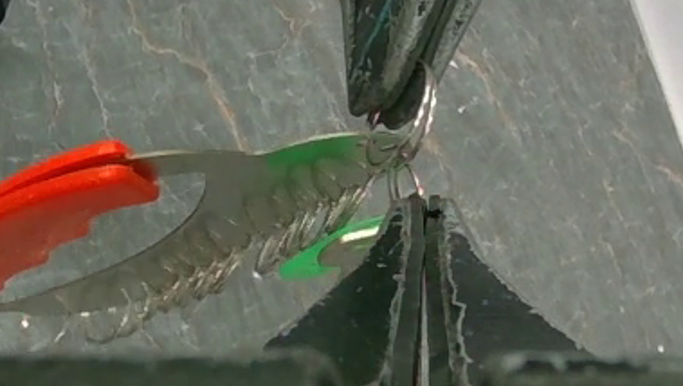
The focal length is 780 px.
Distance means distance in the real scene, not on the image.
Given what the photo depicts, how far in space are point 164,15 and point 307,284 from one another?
21.5cm

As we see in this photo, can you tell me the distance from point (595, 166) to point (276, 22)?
348 millimetres

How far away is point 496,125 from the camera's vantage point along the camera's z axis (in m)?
0.697

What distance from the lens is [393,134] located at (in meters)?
0.161

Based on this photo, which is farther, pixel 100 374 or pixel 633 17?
pixel 633 17

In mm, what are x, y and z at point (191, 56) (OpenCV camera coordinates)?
(-104, -97, 561)

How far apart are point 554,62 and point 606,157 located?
4.38 inches

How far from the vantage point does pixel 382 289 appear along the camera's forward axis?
0.098m

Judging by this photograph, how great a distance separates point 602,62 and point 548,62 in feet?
0.302

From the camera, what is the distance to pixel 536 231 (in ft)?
2.201

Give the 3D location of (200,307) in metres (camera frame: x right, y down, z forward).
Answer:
(-0.084, 0.069, 0.500)

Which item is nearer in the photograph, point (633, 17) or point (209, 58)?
point (209, 58)

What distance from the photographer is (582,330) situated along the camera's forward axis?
2.150 feet

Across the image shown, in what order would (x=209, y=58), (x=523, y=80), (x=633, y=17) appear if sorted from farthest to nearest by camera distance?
(x=633, y=17) > (x=523, y=80) > (x=209, y=58)

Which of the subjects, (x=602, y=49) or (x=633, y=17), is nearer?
(x=602, y=49)

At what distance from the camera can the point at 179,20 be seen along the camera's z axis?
566 mm

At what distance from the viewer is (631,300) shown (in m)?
0.702

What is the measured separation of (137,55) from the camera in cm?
54.0

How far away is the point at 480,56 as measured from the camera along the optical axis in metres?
0.719

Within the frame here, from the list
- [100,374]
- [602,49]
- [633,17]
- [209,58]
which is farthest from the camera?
[633,17]

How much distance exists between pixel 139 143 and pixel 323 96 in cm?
15.2

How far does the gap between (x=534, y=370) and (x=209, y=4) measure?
1.904ft

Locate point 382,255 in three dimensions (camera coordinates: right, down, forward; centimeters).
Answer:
(0.6, 0.9, 11.2)
